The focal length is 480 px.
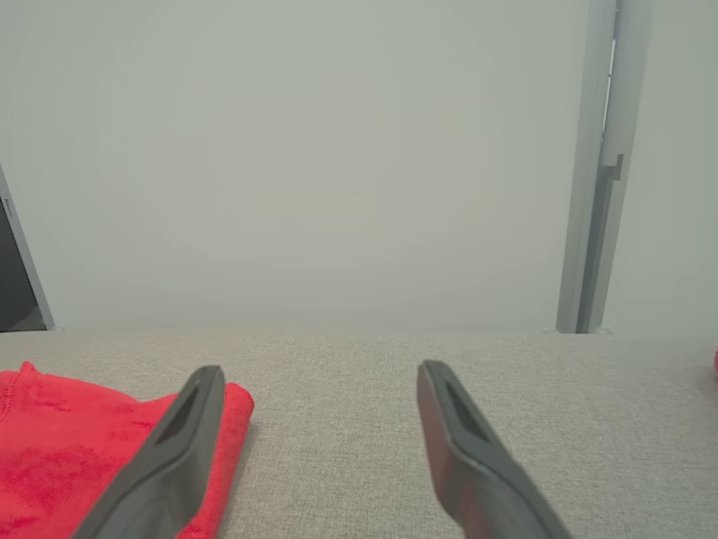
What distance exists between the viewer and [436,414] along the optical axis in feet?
0.297

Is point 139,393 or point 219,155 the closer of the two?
point 139,393

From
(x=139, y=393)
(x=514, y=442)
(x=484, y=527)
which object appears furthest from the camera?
(x=139, y=393)

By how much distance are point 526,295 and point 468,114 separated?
286 mm

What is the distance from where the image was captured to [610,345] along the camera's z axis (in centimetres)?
46.7

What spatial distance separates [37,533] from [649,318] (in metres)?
0.823

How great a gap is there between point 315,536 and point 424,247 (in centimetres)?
58.1

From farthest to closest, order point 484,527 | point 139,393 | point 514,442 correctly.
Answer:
point 139,393 > point 514,442 > point 484,527

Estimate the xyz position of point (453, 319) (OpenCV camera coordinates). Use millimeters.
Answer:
(154, 84, 810)

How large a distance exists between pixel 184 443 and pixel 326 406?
0.295 meters

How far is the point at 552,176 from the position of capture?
730 millimetres

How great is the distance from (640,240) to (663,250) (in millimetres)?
37

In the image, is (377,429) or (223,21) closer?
(377,429)

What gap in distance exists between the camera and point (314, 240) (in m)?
0.807

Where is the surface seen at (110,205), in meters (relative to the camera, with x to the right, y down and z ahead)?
(-0.443, -0.115, 0.841)

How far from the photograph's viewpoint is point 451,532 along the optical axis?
245 millimetres

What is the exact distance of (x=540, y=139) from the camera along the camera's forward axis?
28.33 inches

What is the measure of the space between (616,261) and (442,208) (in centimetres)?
26.7

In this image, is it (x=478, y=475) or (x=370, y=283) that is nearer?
(x=478, y=475)

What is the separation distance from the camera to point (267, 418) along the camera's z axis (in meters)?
0.348

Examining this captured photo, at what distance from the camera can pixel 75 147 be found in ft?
2.689

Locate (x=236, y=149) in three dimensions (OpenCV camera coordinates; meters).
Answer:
(-0.197, -0.188, 0.781)

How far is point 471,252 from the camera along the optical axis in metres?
0.776
